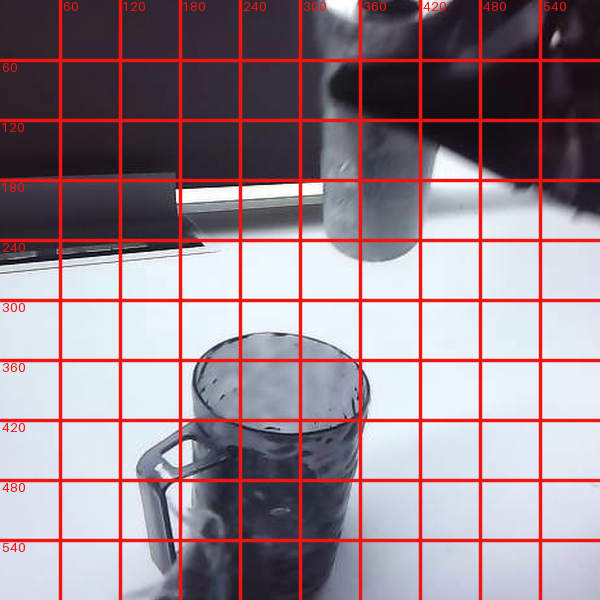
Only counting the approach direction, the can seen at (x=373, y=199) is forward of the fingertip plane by 0.205 meters.
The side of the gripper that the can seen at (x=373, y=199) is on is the right.
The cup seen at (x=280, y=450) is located 0.125 meters from the end effector's fingertips.
